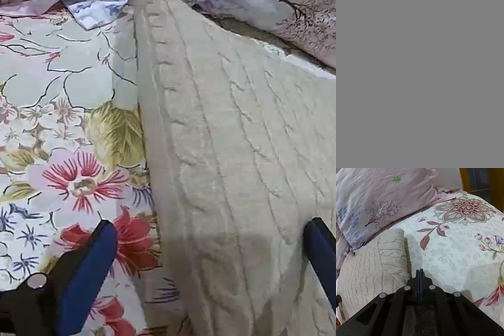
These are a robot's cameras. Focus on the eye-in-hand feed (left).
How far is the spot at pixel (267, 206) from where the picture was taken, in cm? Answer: 11.5 cm
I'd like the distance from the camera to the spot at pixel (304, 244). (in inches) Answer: 4.5 in
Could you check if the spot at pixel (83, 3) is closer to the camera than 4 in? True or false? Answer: False
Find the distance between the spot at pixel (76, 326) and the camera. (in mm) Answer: 74 mm
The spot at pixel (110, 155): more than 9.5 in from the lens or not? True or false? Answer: False
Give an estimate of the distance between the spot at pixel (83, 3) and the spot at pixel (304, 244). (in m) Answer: 0.212 m
